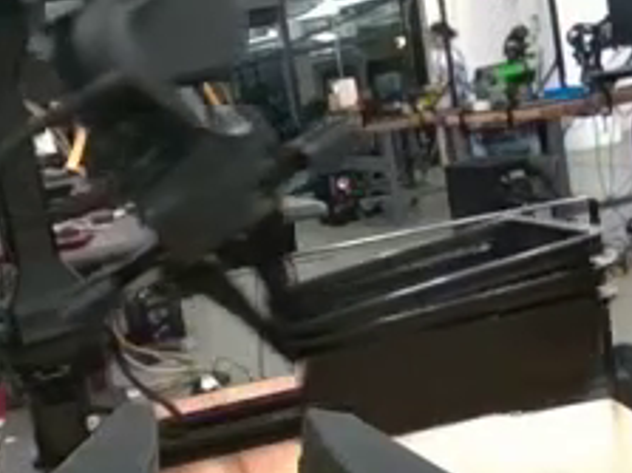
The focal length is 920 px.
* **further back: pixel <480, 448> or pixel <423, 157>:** pixel <423, 157>
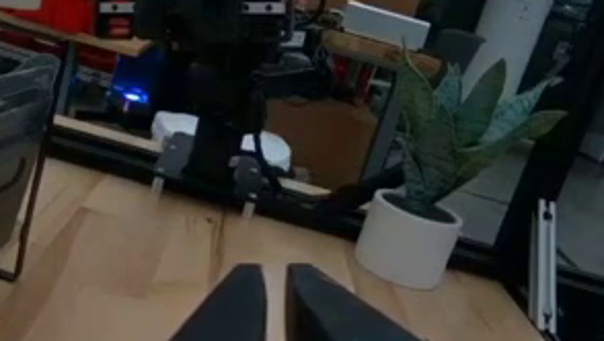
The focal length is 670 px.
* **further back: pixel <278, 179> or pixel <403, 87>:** pixel <278, 179>
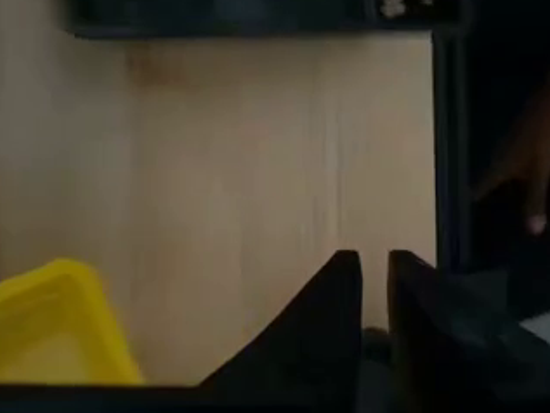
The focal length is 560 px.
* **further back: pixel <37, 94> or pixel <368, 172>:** pixel <368, 172>
